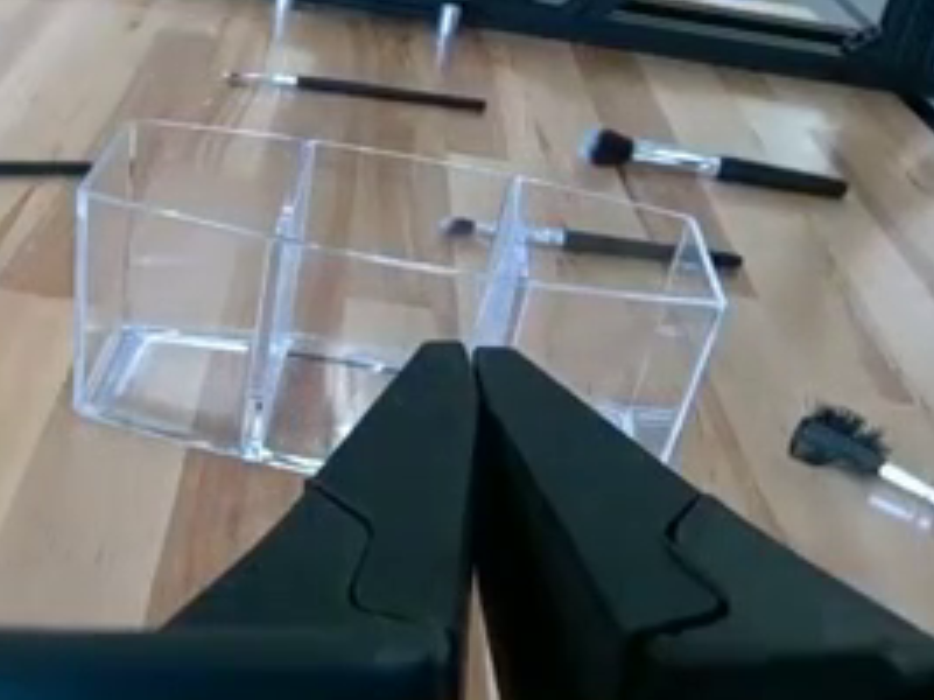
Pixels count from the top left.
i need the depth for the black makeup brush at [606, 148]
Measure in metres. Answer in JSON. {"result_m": 0.582}
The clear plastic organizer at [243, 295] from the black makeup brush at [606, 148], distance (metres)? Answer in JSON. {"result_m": 0.239}
